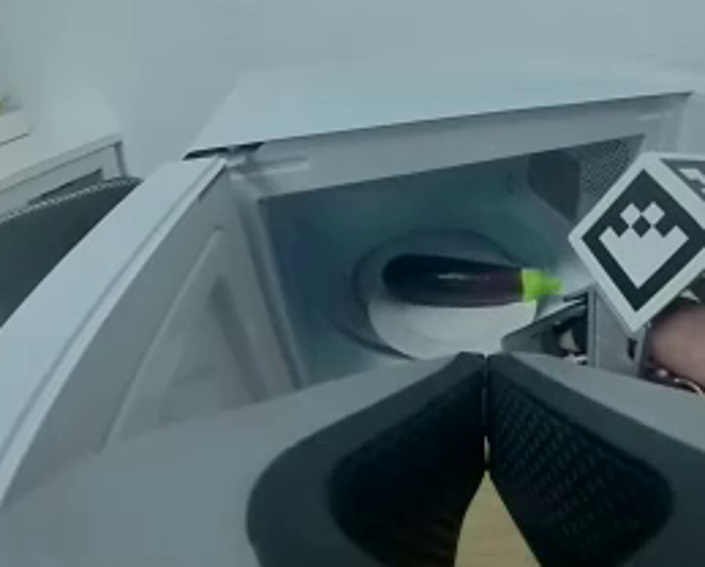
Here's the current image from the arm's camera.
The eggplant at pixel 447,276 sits 15.4 in from the camera.
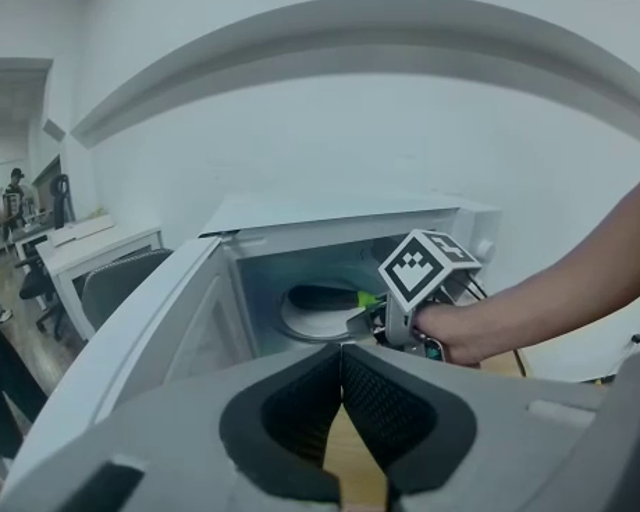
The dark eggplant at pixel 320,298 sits 15.7 in from the camera.
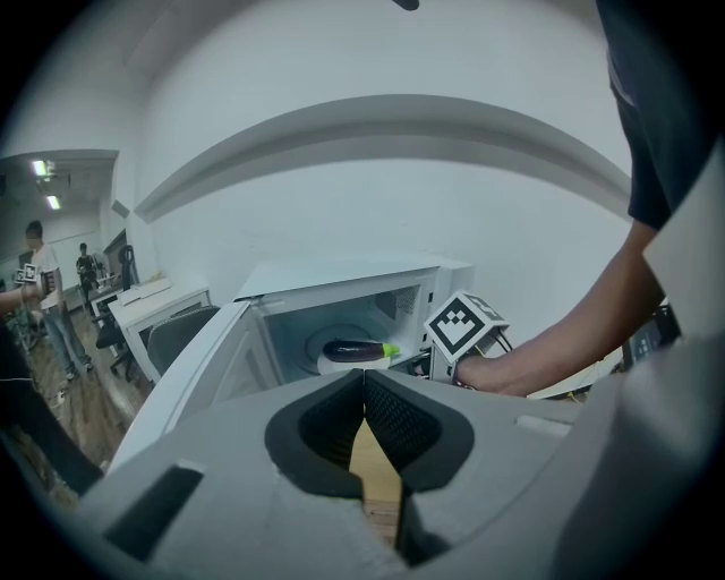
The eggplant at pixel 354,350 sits 13.9 in from the camera.
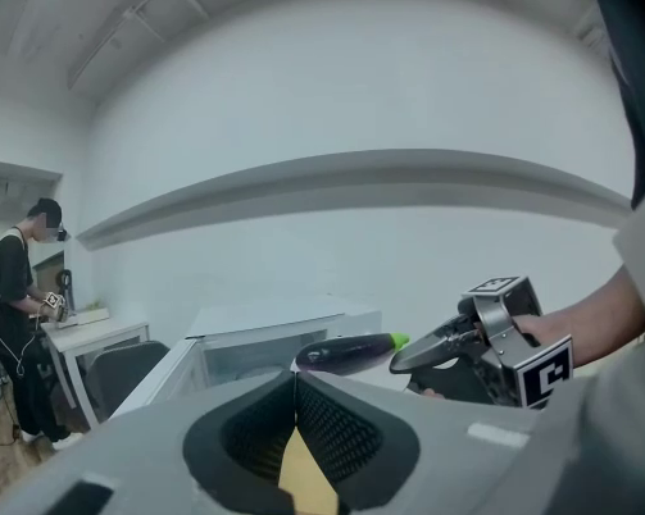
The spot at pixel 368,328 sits 18.1 in from the camera.
